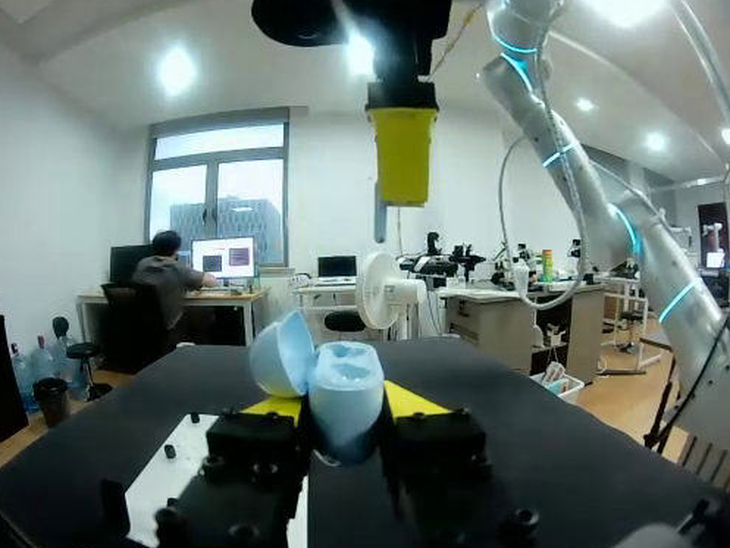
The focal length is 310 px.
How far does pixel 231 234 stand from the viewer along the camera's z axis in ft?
9.264

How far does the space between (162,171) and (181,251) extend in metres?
0.958

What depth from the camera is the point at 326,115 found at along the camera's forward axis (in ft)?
9.080

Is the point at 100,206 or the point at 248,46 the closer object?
the point at 248,46

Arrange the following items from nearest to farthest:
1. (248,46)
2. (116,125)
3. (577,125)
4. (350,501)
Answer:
1. (350,501)
2. (248,46)
3. (116,125)
4. (577,125)

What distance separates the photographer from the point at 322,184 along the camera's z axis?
280.1cm

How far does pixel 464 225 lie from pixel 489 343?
1.609 meters

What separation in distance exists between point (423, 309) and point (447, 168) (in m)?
1.373

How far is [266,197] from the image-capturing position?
2848 mm

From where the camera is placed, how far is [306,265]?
281.0cm

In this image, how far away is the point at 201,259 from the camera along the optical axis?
226.6cm

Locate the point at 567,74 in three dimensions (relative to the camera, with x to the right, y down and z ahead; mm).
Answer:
(1755, -1657, 1778)

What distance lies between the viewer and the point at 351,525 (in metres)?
0.173

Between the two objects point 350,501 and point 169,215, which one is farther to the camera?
point 169,215

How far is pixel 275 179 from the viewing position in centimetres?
285.1

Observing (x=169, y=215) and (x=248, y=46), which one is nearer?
(x=248, y=46)

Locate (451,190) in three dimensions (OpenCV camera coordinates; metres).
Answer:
(0.837, -0.795, 2.808)

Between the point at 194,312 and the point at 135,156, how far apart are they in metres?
2.070

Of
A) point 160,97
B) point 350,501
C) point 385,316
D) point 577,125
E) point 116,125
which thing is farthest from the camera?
point 577,125

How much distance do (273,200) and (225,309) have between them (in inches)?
48.71

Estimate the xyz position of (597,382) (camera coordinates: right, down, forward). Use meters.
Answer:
(1.598, 0.742, 1.574)

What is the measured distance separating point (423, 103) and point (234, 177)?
3151mm

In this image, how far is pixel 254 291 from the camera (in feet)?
7.225
